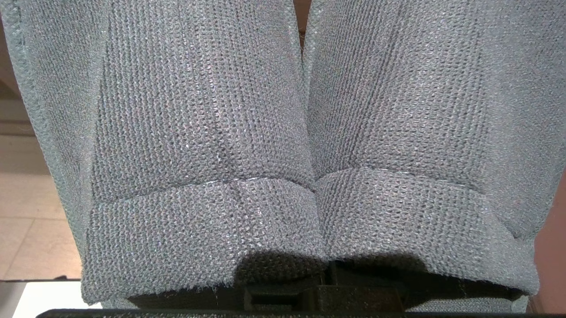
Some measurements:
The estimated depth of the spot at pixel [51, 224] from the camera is 717 mm.
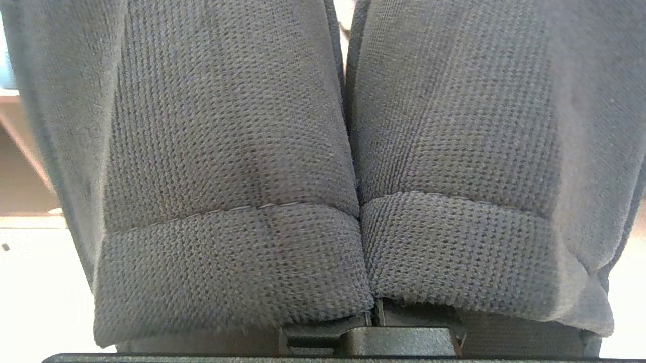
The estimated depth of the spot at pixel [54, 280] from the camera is 818 mm.
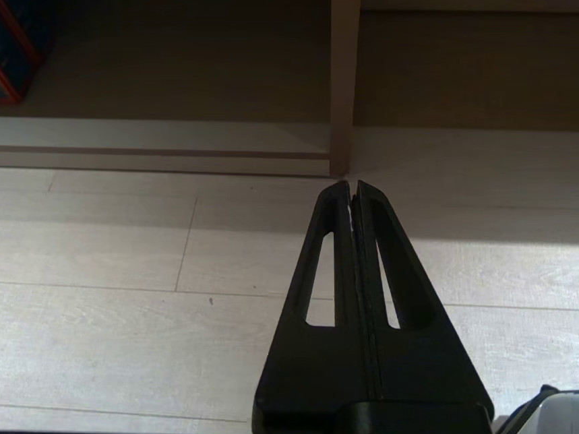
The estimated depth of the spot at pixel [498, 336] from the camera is 688 mm.
